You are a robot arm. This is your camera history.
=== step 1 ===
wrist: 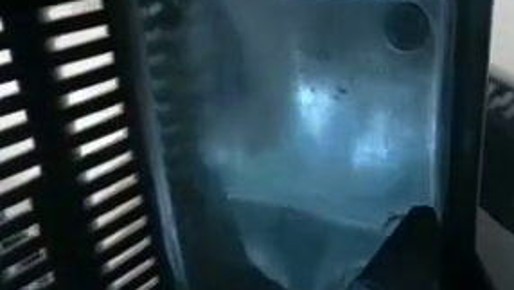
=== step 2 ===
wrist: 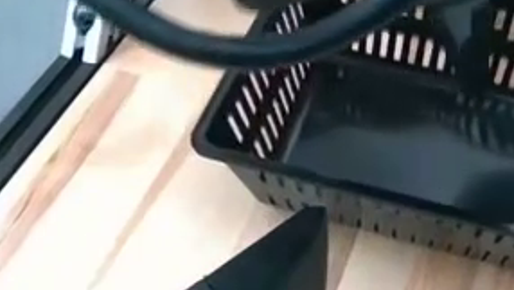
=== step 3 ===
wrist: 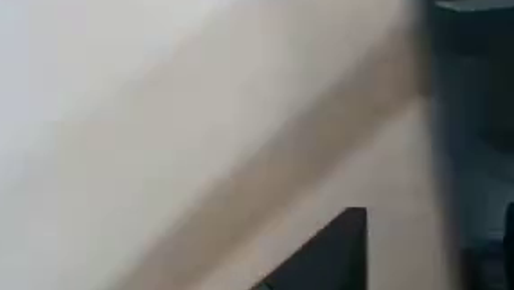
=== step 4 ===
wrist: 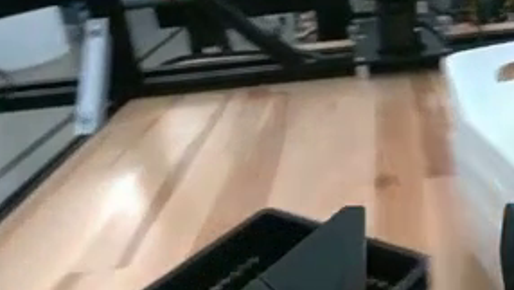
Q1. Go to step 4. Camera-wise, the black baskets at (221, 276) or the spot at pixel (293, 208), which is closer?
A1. the black baskets at (221, 276)

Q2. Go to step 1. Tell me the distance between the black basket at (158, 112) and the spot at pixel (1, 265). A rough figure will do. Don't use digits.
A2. two inches

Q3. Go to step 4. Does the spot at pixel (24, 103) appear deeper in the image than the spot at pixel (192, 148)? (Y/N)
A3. Y

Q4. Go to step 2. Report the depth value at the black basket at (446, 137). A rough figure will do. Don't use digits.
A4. ten inches

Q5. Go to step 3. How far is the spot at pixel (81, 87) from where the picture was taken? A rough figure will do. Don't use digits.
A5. five inches

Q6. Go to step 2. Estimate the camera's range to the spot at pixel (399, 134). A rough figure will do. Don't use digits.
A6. ten inches

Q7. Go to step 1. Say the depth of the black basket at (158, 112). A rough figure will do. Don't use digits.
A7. seven inches

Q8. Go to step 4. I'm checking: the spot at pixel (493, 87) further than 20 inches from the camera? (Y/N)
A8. N

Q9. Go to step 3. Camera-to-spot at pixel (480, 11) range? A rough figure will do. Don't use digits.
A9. six inches

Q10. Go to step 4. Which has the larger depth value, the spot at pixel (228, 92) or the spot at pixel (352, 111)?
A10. the spot at pixel (228, 92)

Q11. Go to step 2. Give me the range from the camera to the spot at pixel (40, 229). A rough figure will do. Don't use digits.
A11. ten inches

